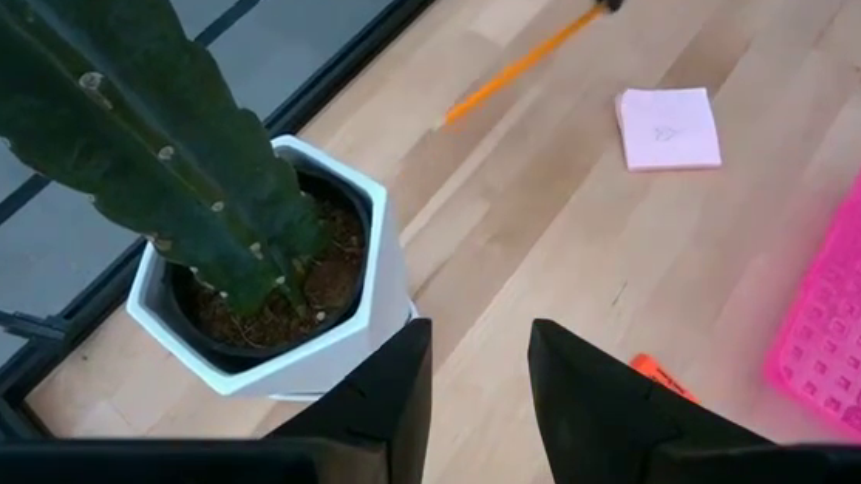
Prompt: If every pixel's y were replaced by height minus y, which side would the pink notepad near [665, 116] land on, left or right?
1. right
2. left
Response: 1.

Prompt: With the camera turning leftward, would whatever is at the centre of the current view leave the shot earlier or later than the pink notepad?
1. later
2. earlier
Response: 1.

